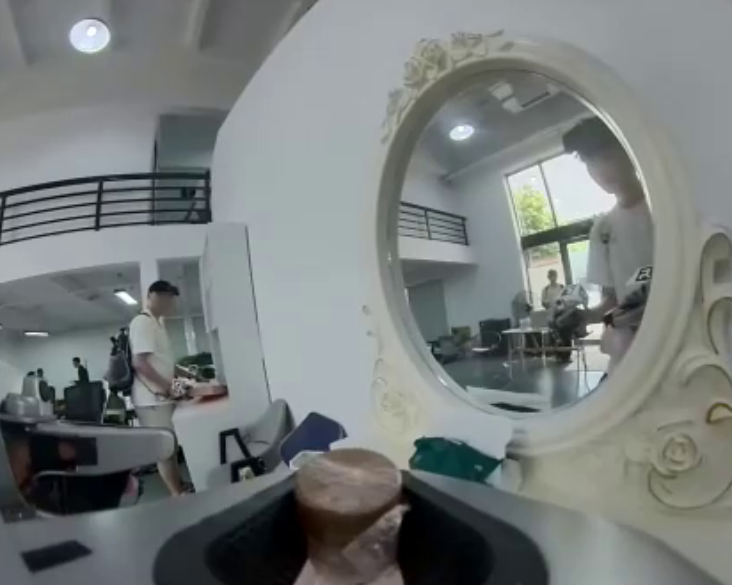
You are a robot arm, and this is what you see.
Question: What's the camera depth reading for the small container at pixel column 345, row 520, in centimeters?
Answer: Approx. 6.3 centimeters

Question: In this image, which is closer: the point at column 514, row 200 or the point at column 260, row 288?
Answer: The point at column 514, row 200

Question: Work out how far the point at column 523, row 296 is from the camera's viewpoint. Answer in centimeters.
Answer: Approx. 37.1 centimeters

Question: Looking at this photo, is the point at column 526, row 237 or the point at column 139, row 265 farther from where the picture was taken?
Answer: The point at column 139, row 265

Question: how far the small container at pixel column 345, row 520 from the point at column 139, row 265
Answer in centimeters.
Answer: Approx. 388.4 centimeters

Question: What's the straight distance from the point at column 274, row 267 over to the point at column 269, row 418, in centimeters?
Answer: Approx. 80.6 centimeters

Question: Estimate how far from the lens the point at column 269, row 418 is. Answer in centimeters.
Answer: Approx. 129.6 centimeters

